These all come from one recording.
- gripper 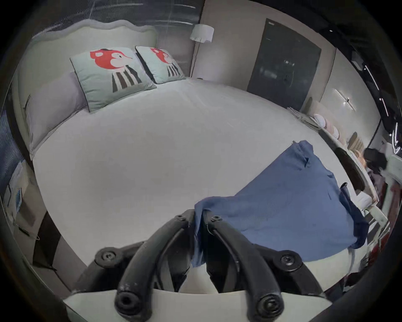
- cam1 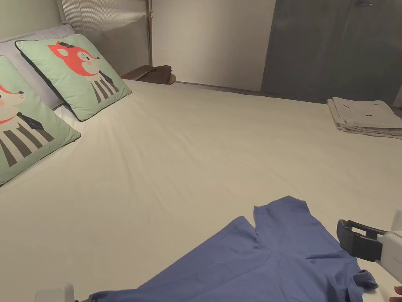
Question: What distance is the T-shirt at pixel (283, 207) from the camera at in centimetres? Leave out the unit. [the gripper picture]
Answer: 16.6

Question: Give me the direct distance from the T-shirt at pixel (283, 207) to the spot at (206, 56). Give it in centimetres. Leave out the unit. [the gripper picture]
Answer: 296.4

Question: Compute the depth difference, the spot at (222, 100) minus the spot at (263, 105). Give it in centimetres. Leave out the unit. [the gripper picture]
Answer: -18.8

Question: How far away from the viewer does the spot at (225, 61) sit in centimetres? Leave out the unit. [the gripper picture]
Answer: 195.4

